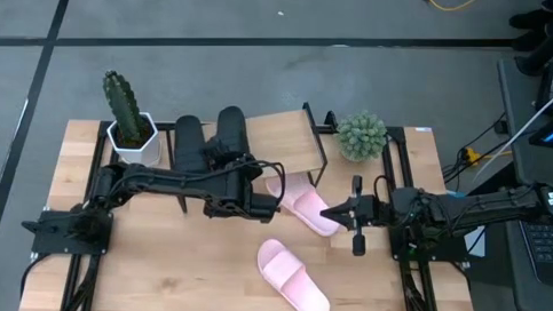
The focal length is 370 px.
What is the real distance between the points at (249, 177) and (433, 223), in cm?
41.1
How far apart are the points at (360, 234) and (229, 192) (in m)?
0.329
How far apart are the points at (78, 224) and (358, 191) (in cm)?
68.7
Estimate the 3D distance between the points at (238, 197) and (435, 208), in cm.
44.8
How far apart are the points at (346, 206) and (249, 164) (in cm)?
25.5
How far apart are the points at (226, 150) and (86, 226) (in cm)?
40.7
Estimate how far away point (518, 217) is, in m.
0.835
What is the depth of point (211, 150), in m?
0.789
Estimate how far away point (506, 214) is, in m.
0.836
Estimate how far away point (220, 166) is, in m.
0.829
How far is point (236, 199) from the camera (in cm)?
69.1
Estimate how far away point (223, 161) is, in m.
0.841
